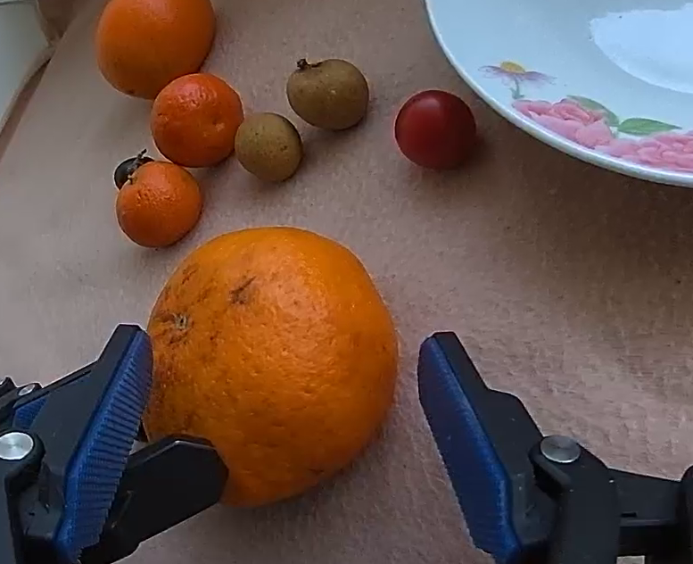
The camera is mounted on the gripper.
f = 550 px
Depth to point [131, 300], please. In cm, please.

Estimated at 22.5 cm.

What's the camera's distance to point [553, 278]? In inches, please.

Around 5.3 in.

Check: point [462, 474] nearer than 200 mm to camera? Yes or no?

yes

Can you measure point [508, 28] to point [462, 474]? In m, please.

Just about 0.128 m.

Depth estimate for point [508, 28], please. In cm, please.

Approximately 15.1 cm.

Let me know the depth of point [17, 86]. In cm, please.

Its depth is about 41.5 cm.

